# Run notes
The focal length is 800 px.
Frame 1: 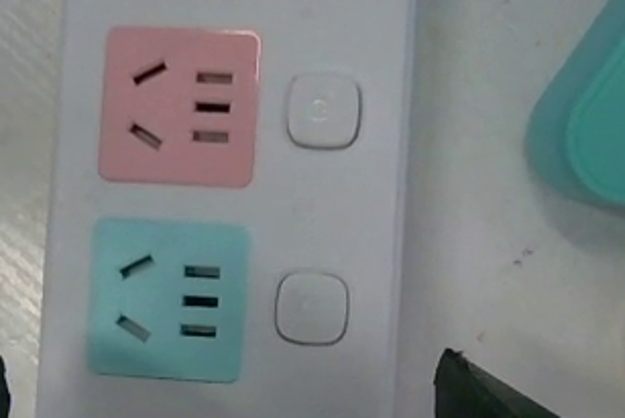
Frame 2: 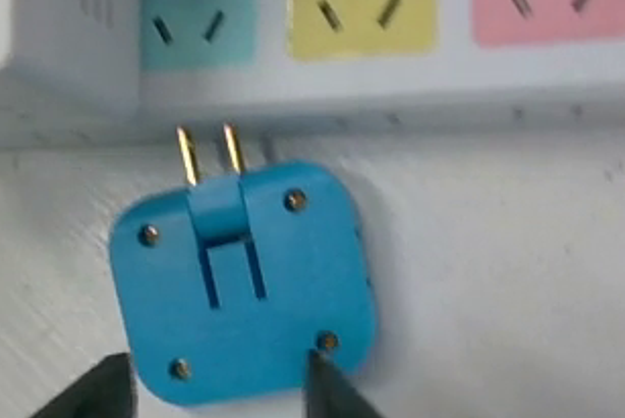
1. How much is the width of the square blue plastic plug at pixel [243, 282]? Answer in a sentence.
Side to side, the width of the square blue plastic plug at pixel [243, 282] is about 6.4 centimetres.
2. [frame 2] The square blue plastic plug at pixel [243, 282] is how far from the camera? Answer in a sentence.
Measured from the camera, the square blue plastic plug at pixel [243, 282] is 20.1 centimetres away.
